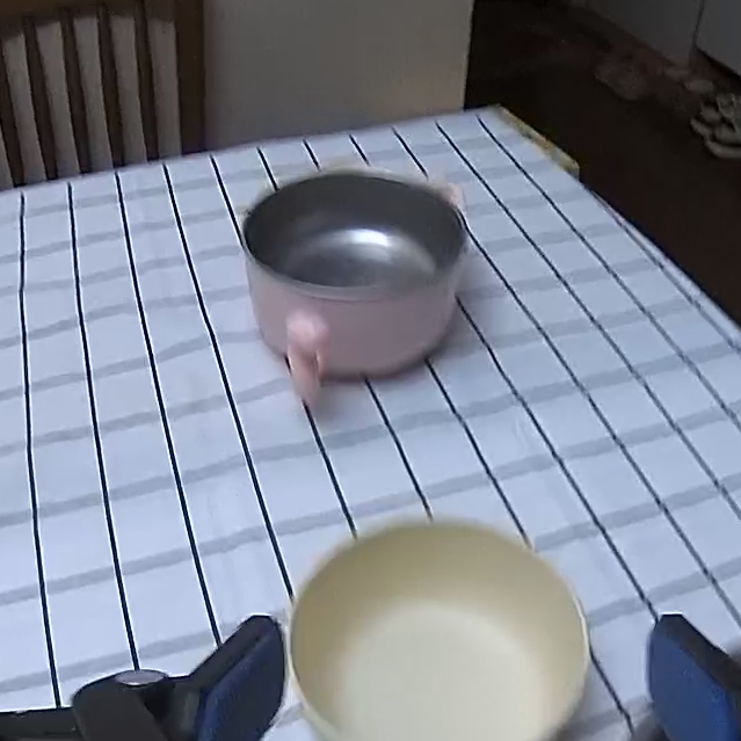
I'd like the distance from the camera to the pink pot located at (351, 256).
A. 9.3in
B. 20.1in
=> B
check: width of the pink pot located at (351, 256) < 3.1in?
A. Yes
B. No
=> B
